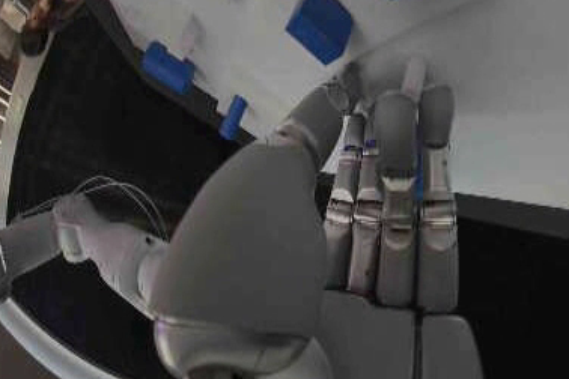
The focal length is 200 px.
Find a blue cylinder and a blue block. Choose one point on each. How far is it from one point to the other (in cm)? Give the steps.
Blue cylinder: pixel (228, 128), depth: about 19.2 cm
Blue block: pixel (318, 20), depth: about 6.3 cm
Offset in the image plane: about 8.1 cm
Depth offset = 19.2 - 6.3 = 12.9 cm
Straight-line distance = sqrt(offset in the image plane^2 + depth offset^2) = sqrt(8.1^2 + 12.9^2) = 15.2 cm
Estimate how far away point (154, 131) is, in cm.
91.4
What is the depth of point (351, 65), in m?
0.102
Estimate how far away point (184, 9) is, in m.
0.114
